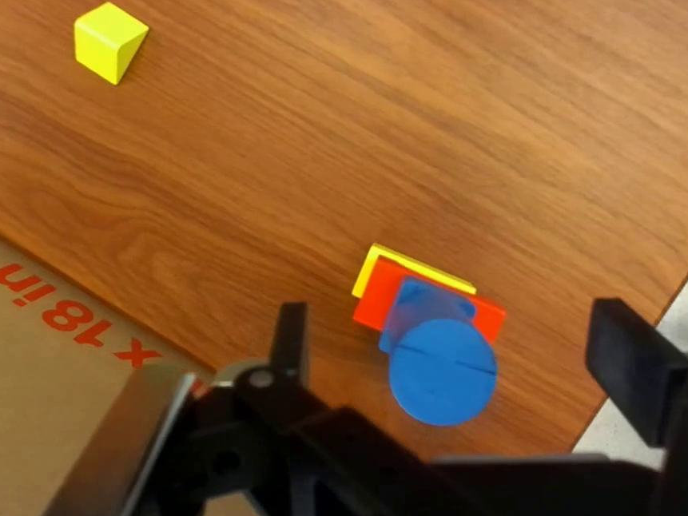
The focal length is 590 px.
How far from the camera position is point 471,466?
0.093 m

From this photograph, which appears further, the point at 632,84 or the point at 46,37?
the point at 46,37

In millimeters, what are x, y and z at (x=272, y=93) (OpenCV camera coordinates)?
(-41, -95, 340)

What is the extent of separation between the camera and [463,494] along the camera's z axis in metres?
0.077

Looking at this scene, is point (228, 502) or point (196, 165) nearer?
point (228, 502)

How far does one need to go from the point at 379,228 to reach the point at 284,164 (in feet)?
0.219

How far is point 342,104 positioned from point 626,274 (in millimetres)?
187

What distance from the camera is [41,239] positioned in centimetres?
36.0

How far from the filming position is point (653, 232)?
1.055 ft

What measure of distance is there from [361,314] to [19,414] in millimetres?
175

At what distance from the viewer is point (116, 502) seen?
0.084 metres

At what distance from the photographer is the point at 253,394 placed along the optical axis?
0.365 feet

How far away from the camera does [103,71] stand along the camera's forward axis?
0.344 meters

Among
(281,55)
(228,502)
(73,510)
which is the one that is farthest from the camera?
(281,55)

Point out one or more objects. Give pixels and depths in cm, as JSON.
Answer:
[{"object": "yellow wedge", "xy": [108, 41], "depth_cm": 32.6}]

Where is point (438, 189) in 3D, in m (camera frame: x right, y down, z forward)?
(0.054, -0.039, 0.333)

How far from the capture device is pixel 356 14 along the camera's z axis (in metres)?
0.332

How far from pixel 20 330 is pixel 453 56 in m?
0.288
